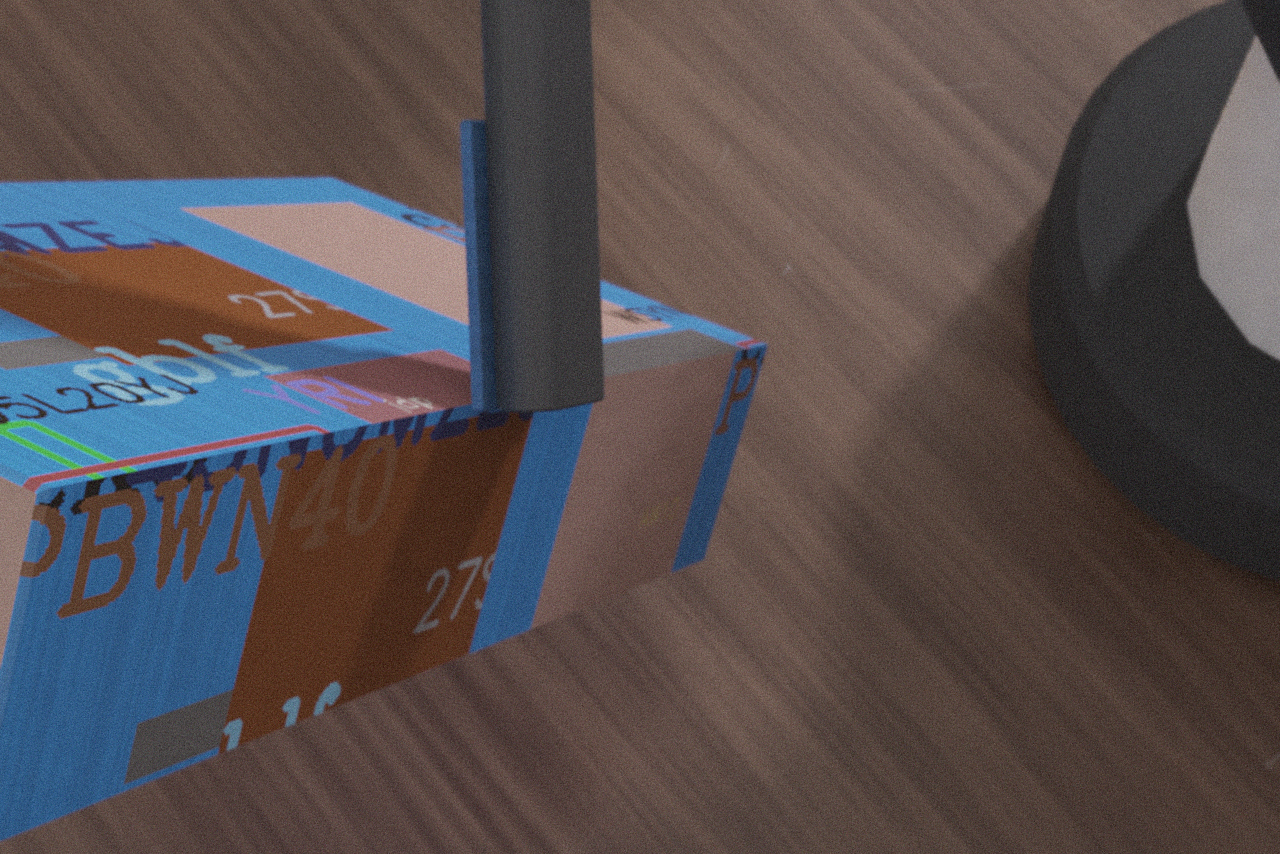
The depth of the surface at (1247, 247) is 36.2cm.
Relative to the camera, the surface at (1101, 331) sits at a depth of 37.9cm.
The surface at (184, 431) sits 21.6cm from the camera.
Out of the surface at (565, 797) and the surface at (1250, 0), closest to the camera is the surface at (1250, 0).
